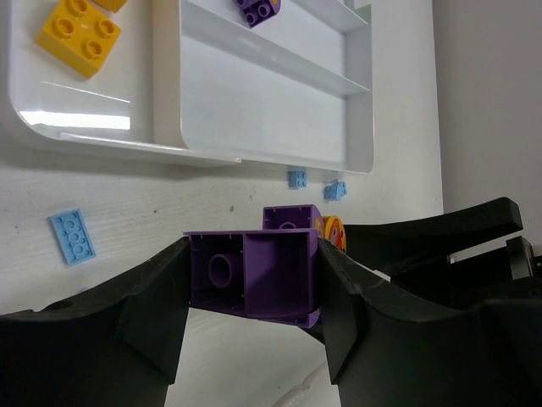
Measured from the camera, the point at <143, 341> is 0.085m away.
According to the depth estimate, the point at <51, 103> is 0.189m from the camera.
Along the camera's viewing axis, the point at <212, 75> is 0.268m out.
